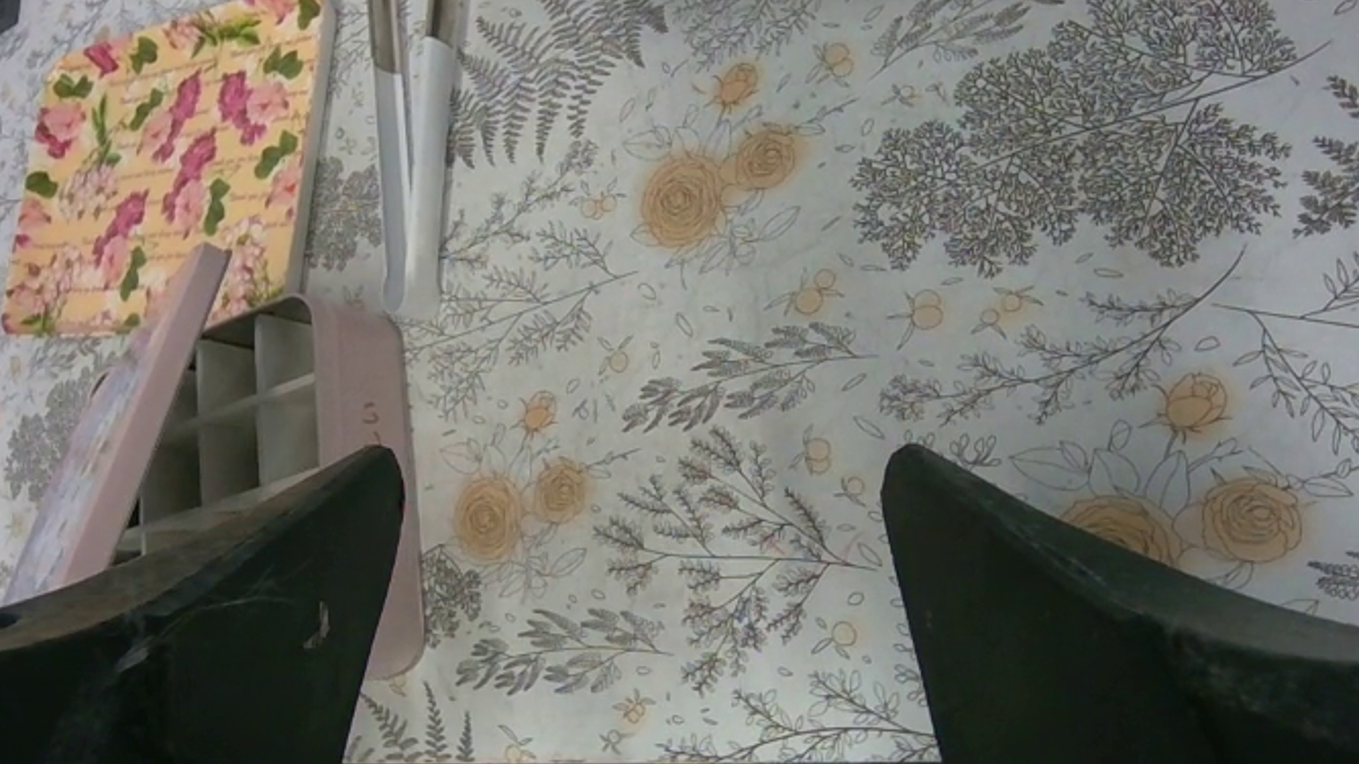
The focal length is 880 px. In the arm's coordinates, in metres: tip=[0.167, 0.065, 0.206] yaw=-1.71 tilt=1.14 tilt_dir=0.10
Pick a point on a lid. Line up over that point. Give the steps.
Lid: pixel (94, 485)
Spot straight below the gripper: (905, 506)
Offset right in the picture ≈ -0.231 m
Offset up in the picture ≈ 0.007 m
Picture right, in the arm's axes = (cos(yaw), sin(yaw)) = (cos(-1.71), sin(-1.71)) = (-0.139, -0.990)
Picture up, in the arm's axes = (-sin(yaw), cos(yaw)) = (0.990, -0.139)
Move = offset right · picture right + offset up · picture up = -0.231 · (-0.139, -0.990) + 0.007 · (0.990, -0.139) = (0.039, 0.228) m
Target = tip + move = (0.167, 0.065) + (0.039, 0.228) = (0.206, 0.293) m
Distance to move = √(0.039² + 0.228²) = 0.231 m
Already lined up (within 0.02 m)? 0.231 ≥ 0.02, so no
